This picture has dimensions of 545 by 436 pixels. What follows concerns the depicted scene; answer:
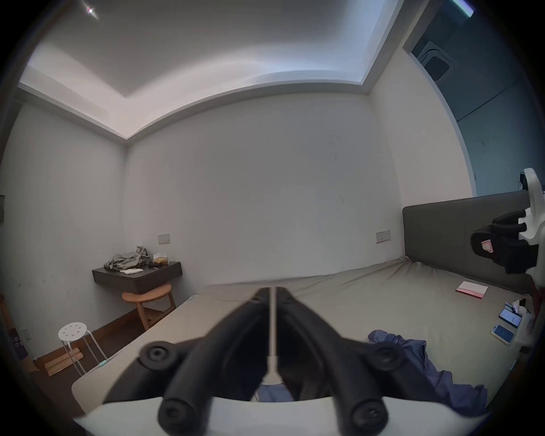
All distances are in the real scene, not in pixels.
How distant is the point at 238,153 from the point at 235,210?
542 millimetres

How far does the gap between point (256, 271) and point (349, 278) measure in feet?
2.64

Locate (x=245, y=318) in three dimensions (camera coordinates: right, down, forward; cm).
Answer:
(-1.4, 5.2, 7.3)

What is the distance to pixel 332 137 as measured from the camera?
1364mm

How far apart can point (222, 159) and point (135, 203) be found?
126.6cm

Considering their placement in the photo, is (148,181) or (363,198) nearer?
(363,198)

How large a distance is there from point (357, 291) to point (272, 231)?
2.739ft

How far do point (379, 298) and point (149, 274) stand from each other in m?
1.65

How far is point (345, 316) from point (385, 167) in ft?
4.68

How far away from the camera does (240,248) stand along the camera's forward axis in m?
1.41

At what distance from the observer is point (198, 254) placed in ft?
4.73

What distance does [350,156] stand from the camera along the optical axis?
134.9 cm

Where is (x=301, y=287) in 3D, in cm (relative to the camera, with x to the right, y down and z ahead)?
(21.8, 53.2, 115.1)

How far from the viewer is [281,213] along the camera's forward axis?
1.39 metres

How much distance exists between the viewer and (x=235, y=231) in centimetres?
141.7

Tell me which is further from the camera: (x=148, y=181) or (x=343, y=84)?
(x=148, y=181)

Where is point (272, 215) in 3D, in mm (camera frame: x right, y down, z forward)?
(1, -31, 1394)

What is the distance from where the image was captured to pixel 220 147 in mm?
1444

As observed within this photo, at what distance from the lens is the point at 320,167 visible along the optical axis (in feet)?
4.50

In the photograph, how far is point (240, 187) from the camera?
142.1cm

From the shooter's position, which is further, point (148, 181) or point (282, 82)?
point (148, 181)
